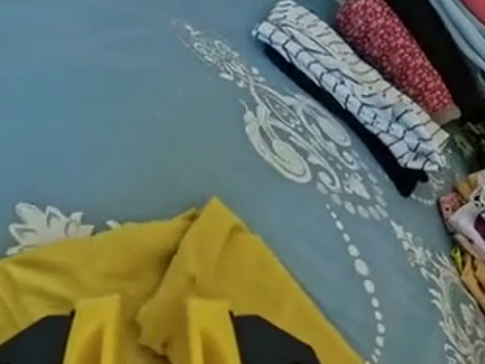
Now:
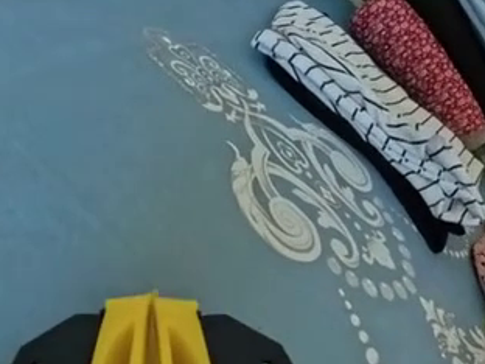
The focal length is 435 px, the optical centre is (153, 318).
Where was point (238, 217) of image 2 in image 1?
[250, 148]
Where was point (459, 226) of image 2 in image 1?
[422, 172]
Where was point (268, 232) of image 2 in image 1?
[272, 160]
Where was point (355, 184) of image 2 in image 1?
[337, 140]
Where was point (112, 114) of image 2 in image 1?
[159, 75]
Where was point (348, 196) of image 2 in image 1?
[332, 147]
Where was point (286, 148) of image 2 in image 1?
[282, 109]
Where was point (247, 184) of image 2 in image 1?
[255, 129]
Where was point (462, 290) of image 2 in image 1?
[429, 225]
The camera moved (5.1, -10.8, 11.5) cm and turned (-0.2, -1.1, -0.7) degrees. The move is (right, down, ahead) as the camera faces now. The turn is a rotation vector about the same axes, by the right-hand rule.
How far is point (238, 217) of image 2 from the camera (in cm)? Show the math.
Same point in image 1: (250, 148)
Lens distortion: too large to triangulate
Depth ≈ 33.6 cm
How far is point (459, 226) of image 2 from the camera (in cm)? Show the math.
Same point in image 1: (422, 172)
Lens distortion: too large to triangulate
Depth ≈ 46.2 cm
